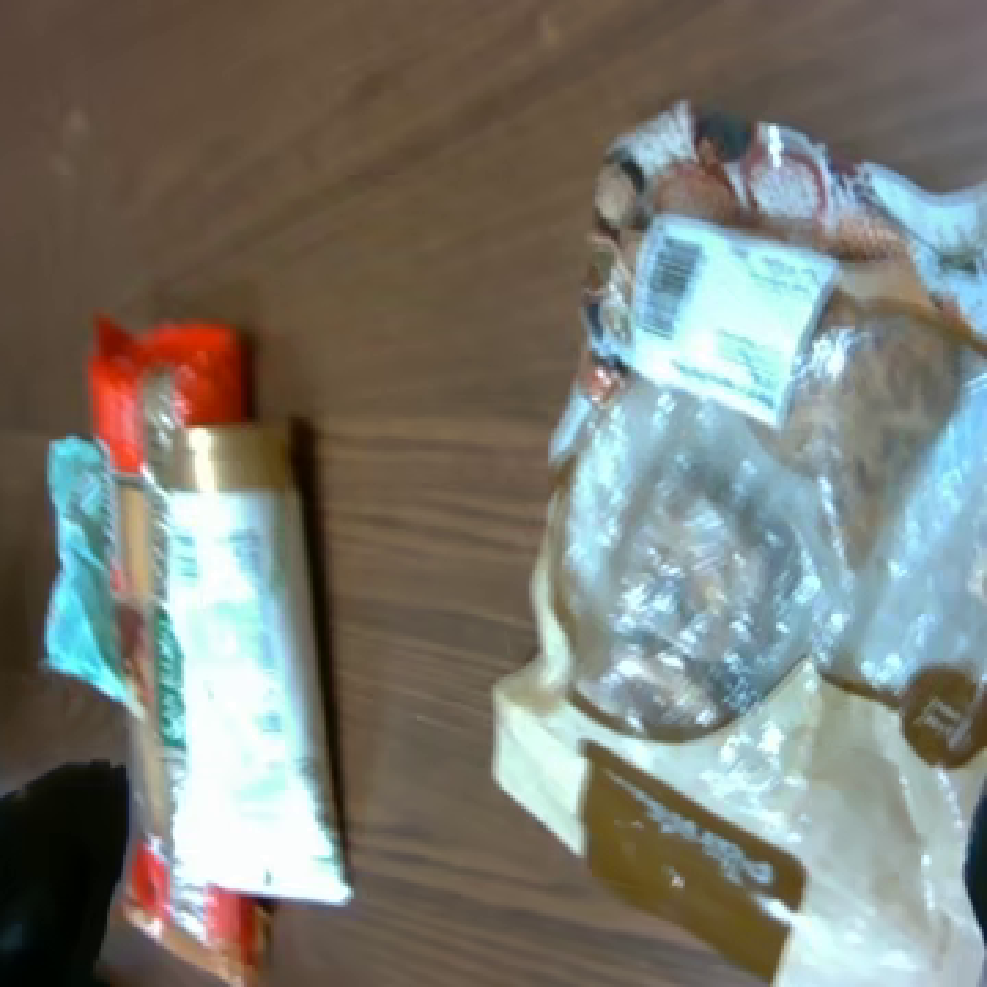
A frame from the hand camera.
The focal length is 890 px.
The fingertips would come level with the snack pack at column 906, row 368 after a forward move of 113 mm.
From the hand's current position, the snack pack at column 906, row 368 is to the right.
